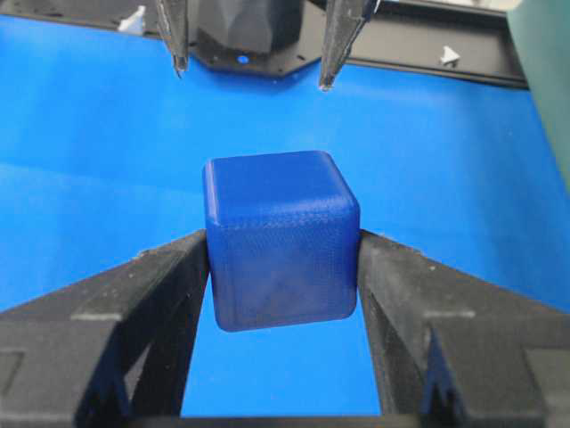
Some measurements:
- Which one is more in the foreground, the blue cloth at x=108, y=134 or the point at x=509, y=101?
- the blue cloth at x=108, y=134
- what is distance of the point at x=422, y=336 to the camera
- roughly 0.092 m
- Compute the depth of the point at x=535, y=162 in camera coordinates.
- roughly 0.644 m
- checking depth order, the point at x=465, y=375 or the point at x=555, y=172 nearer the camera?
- the point at x=465, y=375
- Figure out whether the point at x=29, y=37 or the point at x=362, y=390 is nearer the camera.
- the point at x=362, y=390
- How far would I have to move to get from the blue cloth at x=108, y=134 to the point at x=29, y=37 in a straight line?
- roughly 0.174 m
